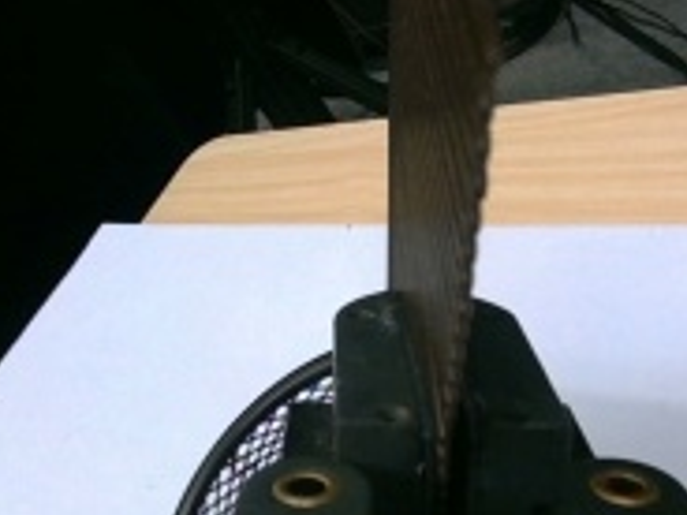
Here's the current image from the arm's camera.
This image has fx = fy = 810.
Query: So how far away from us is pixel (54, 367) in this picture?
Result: 427mm
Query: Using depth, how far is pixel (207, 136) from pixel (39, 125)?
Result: 356mm
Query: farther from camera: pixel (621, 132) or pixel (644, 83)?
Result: pixel (644, 83)
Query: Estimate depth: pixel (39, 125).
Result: 1265mm
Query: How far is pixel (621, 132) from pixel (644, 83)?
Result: 1087mm
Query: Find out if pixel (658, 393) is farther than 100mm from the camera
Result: yes
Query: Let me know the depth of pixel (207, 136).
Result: 1550mm
